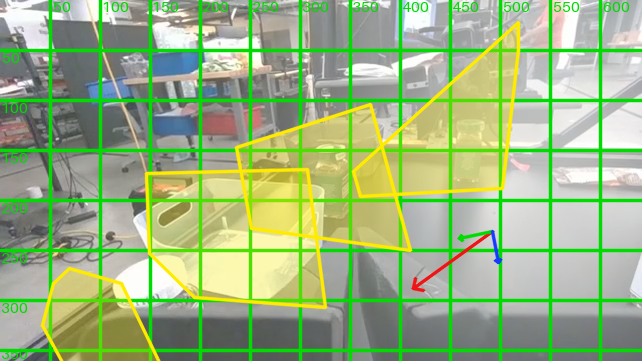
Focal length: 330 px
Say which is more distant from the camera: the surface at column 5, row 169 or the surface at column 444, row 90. My answer is the surface at column 5, row 169.
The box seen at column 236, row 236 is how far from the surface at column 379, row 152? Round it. Around 0.36 meters, point to point.
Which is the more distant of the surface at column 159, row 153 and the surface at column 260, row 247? the surface at column 159, row 153
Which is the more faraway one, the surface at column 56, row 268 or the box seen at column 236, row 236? It's the surface at column 56, row 268.
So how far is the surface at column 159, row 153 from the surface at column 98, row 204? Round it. Roughly 0.91 meters.
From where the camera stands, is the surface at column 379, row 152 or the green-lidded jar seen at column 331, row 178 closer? The green-lidded jar seen at column 331, row 178 sits closer.
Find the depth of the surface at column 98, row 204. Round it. 2.96 meters.
